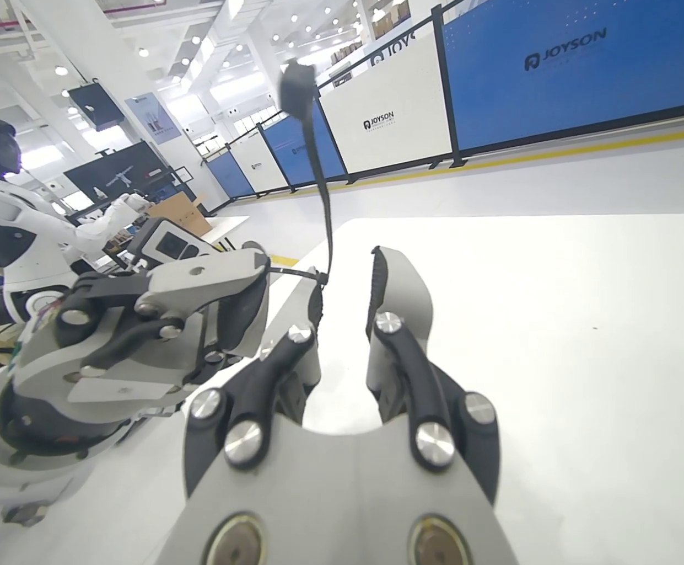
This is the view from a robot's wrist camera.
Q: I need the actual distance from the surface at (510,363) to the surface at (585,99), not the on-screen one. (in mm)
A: 2308 mm
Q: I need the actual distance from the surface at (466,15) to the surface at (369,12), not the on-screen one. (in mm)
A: 3917 mm
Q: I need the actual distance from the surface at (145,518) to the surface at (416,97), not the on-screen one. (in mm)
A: 3102 mm
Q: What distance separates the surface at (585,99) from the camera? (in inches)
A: 60.4 in
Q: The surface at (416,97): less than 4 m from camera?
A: Yes
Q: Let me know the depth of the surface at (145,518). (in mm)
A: 1015 mm
